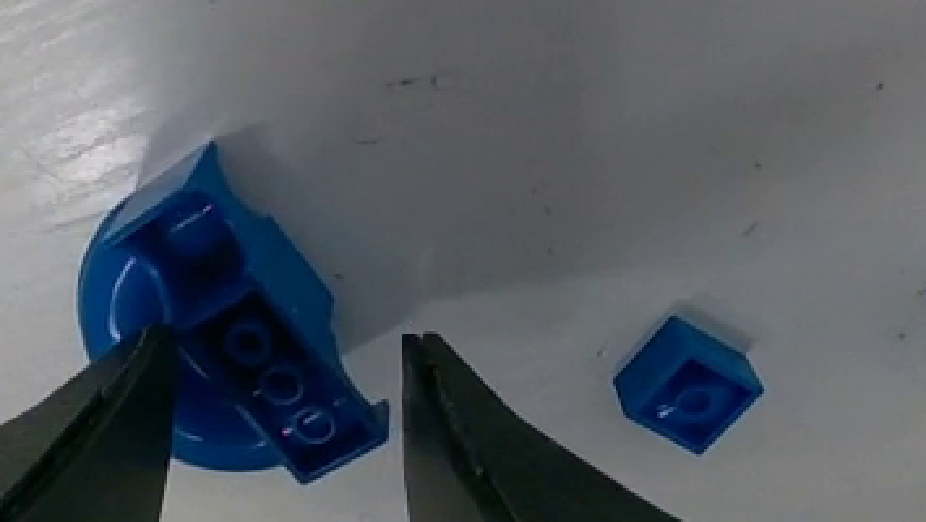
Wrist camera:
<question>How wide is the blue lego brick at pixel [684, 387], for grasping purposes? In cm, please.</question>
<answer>1.8 cm</answer>
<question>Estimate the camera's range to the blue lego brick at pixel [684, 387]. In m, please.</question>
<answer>0.160 m</answer>
